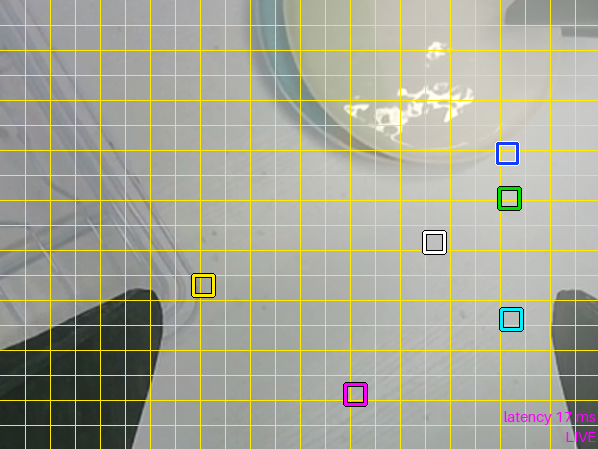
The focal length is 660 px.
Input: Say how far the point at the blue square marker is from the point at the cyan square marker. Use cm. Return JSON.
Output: {"estimate_cm": 12.6}
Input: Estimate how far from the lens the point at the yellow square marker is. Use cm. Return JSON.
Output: {"estimate_cm": 42.9}
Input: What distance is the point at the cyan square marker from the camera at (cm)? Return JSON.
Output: {"estimate_cm": 47.2}
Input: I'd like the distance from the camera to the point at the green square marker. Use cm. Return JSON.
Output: {"estimate_cm": 48.4}
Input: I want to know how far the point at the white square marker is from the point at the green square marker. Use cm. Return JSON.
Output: {"estimate_cm": 7.2}
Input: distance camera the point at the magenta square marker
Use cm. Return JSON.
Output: {"estimate_cm": 44.1}
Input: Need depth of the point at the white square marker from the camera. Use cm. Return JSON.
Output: {"estimate_cm": 46.7}
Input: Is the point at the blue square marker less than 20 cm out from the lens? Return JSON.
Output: {"estimate": false}
